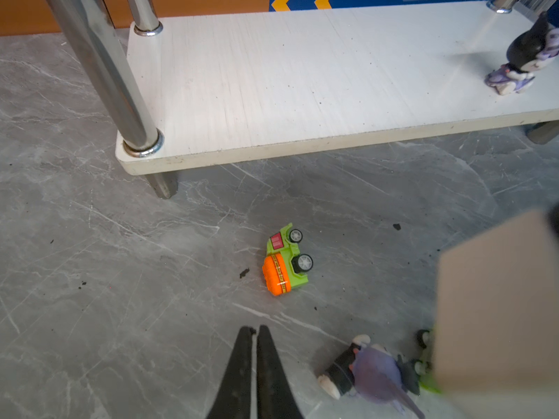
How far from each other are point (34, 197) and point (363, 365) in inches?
12.59

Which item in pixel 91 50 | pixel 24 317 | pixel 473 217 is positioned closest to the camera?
pixel 91 50

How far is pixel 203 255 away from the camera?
20.8cm

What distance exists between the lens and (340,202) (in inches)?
9.98

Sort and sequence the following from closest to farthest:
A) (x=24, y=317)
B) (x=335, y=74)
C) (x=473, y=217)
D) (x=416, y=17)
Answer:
(x=24, y=317), (x=335, y=74), (x=473, y=217), (x=416, y=17)

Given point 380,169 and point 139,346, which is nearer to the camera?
point 139,346

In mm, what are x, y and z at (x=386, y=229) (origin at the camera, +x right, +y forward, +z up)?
(104, 246, -19)

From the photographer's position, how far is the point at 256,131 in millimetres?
195

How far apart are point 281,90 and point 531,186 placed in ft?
0.99

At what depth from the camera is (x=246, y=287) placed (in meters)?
0.20

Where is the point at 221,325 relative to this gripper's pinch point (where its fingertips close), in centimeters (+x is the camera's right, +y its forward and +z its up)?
(-3.6, 9.2, -3.8)

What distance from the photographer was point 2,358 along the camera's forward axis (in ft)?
0.50

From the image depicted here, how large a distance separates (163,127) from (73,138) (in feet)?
0.50

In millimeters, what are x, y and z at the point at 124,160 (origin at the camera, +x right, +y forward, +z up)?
(-118, 166, 35)

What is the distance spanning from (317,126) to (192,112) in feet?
0.36

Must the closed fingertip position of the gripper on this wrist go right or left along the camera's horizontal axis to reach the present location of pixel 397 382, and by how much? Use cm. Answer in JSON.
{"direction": "right", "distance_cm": 8.3}

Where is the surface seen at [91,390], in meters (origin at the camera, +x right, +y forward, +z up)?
(-0.134, 0.155, -0.120)

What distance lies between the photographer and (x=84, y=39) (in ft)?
0.34

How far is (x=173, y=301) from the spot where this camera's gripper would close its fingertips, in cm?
12.4

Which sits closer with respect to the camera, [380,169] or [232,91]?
[232,91]

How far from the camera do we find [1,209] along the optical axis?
0.652ft

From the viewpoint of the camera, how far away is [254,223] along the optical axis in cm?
22.9

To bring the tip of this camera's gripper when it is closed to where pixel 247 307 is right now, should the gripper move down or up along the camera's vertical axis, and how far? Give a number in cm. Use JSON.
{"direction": "down", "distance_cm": 2.7}

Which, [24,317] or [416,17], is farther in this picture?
[416,17]

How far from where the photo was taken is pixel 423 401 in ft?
0.61

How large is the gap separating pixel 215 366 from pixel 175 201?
5.56 inches

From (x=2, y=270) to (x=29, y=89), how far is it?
233mm
